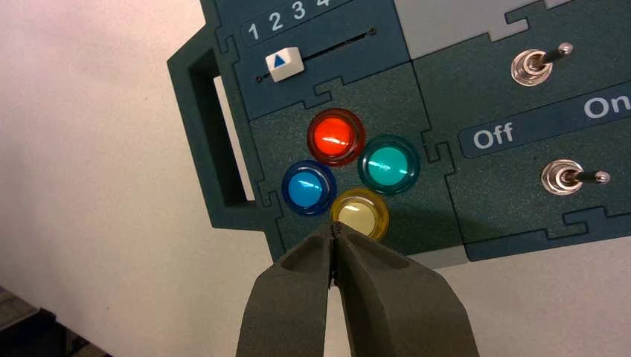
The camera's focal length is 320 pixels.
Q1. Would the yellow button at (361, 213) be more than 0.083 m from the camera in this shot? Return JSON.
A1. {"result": true}

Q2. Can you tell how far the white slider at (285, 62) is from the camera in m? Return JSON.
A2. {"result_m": 0.168}

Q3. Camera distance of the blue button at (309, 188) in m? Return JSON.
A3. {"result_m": 0.177}

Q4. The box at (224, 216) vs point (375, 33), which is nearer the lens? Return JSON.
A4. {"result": "point (375, 33)"}

